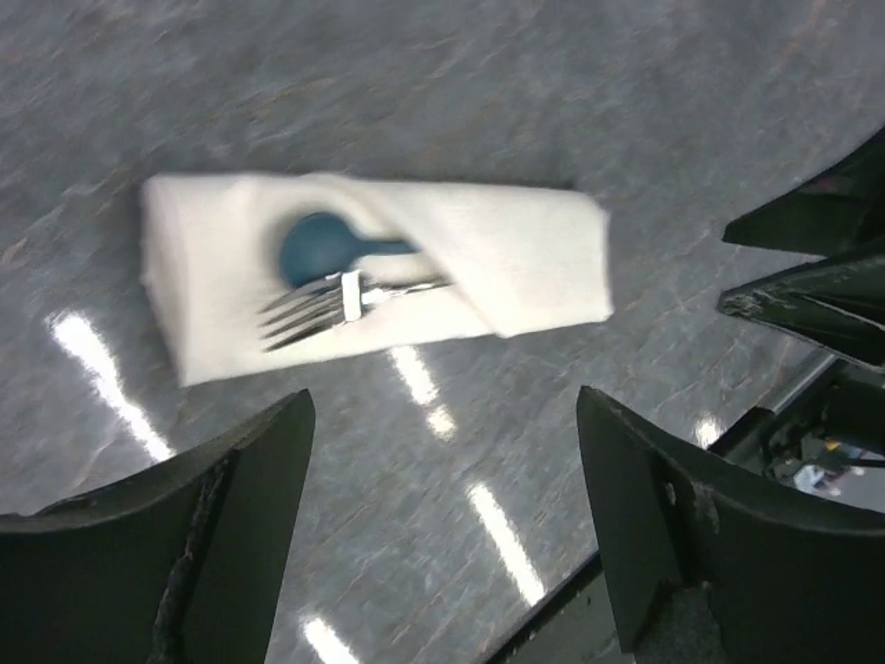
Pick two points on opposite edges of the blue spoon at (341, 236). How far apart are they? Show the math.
True size ≈ 2.5 cm
Edge pixels: (336, 215), (350, 266)
Apparent size = √((350 - 336)² + (266 - 215)²) = 53 px
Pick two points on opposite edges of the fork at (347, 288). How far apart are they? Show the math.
True size ≈ 2.6 cm
Edge pixels: (341, 272), (358, 319)
Apparent size = √((358 - 341)² + (319 - 272)²) = 50 px
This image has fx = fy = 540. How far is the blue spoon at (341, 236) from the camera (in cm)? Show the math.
Distance = focal length · true size / apparent size = 540 · 2.5 / 53 = 25.5 cm
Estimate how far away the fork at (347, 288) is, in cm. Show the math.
Distance = focal length · true size / apparent size = 540 · 2.6 / 50 = 28.1 cm
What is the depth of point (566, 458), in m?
0.396
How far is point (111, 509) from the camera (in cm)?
6.8
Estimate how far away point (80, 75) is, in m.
0.228
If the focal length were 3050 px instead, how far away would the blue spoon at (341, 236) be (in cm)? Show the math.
Distance = focal length · true size / apparent size = 3050 · 2.5 / 53 = 143.9 cm
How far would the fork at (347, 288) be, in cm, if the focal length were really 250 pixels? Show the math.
Distance = focal length · true size / apparent size = 250 · 2.6 / 50 = 13.0 cm
